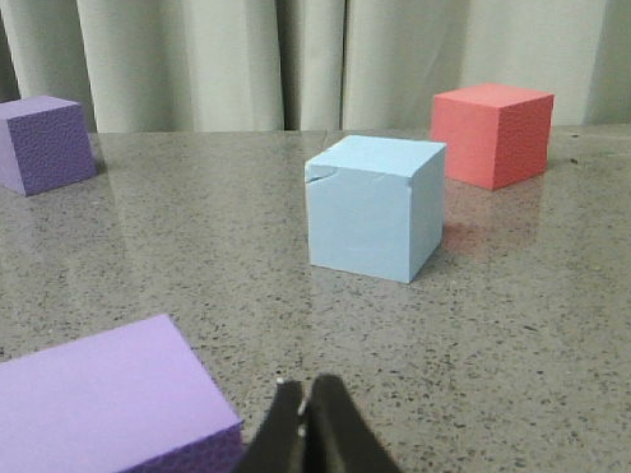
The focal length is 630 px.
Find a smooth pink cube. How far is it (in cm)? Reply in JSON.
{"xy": [495, 125], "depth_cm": 43.1}
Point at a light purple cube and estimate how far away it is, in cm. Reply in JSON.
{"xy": [98, 440], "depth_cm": 14.7}
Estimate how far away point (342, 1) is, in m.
0.572
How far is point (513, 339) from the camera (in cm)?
28.1
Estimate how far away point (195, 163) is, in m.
0.543
